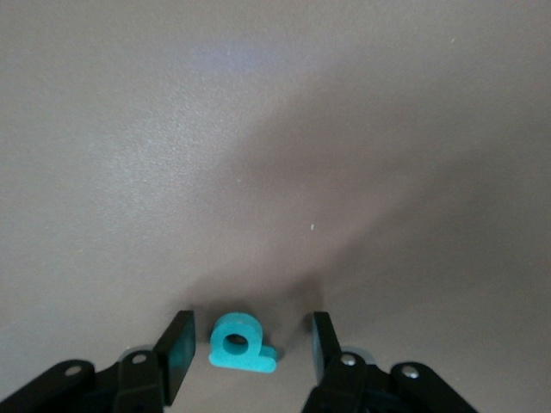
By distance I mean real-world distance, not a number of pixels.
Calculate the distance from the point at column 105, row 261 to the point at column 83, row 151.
52 mm.
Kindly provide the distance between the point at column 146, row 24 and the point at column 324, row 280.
135 mm.
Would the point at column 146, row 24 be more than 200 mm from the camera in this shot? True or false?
False.
